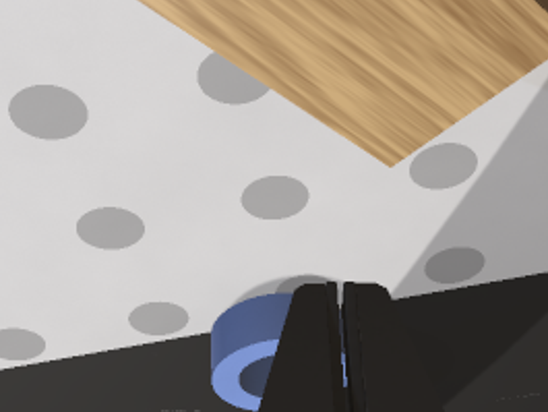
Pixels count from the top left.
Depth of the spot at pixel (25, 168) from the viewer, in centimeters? 29 cm.
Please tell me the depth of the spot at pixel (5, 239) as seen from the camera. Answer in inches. 12 in.
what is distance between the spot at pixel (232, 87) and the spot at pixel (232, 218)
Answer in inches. 2 in.
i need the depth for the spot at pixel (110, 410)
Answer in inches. 16 in.
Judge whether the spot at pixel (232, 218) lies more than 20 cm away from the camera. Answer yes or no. Yes.
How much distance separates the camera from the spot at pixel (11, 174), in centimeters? 29 cm.
